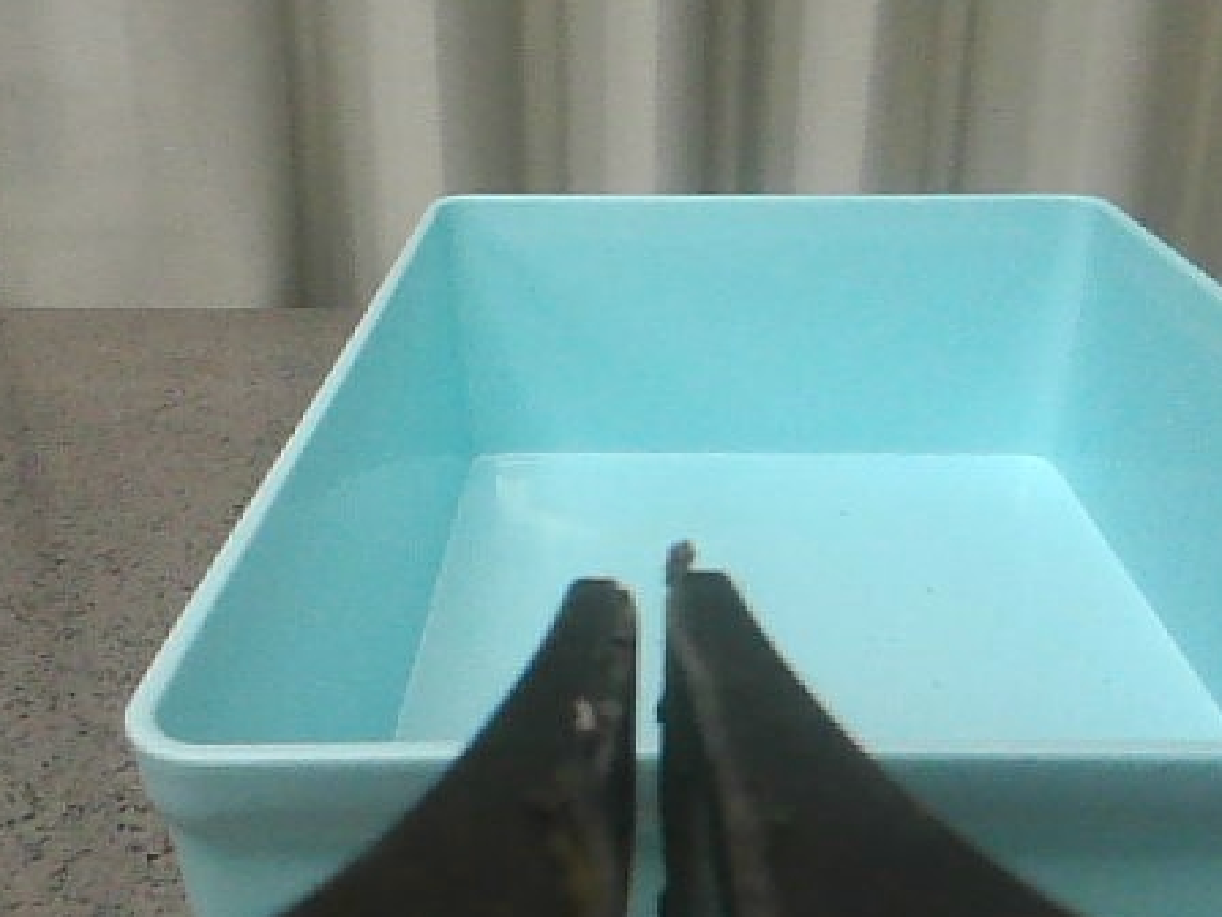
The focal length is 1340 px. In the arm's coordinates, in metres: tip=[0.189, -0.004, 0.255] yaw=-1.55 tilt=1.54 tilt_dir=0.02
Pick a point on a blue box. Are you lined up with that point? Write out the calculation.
Blue box: pixel (1155, 607)
Going straight down, the gripper lands: below the picture
Error right in the picture ~ 0.163 m
Error up in the picture ~ 0.245 m
Picture right, in the arm's axes = (cos(yaw), sin(yaw)) = (cos(-1.55), sin(-1.55)) = (0.021, -1.000)
Picture up, in the arm's axes = (-sin(yaw), cos(yaw)) = (1.000, 0.021)
Move = error right * picture right + error up * picture up = 0.163 * (0.021, -1.000) + 0.245 * (1.000, 0.021) = (0.248, -0.158) m
Target = tip + move = (0.189, -0.004) + (0.248, -0.158) = (0.437, -0.162) m
Length of the move = sqrt(0.248**2 + (-0.158)**2) = 0.294 m
Lined up (within 0.02 m)? 0.294 >= 0.02, so no
